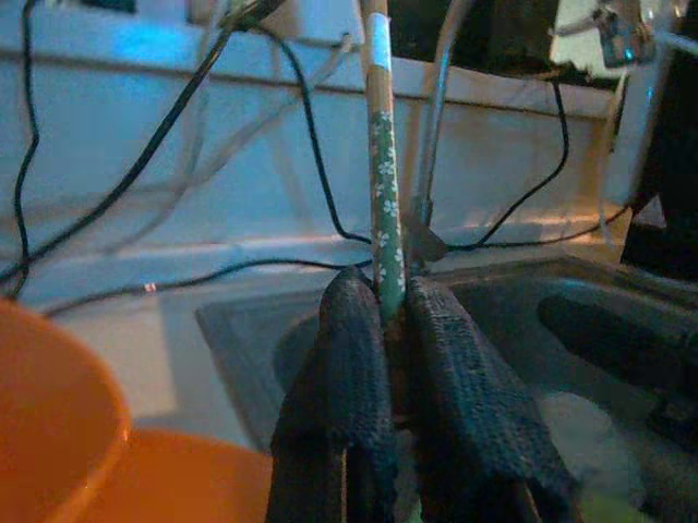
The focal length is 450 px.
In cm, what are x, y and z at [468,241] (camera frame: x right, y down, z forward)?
(16.5, -3.6, 61.9)

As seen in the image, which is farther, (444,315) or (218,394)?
(218,394)

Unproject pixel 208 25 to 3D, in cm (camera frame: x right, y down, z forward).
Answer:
(-11.8, -20.3, 36.9)

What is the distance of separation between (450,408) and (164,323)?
35.7cm

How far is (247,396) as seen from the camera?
0.294 meters

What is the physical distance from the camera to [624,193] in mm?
596

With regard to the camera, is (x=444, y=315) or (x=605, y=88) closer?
(x=444, y=315)

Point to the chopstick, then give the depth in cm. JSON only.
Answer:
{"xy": [384, 185], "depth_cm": 9.7}

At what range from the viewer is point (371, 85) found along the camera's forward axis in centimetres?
10.2

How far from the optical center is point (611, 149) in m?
0.603

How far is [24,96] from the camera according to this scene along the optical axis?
1.107 ft

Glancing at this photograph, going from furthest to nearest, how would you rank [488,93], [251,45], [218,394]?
[488,93] > [251,45] > [218,394]

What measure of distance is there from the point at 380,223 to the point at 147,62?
0.347 metres

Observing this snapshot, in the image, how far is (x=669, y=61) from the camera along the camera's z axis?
1.694 feet

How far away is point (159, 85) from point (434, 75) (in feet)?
0.873

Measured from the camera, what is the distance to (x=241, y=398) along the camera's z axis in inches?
11.46

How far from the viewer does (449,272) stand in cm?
54.0

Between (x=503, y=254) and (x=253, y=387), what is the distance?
435 mm
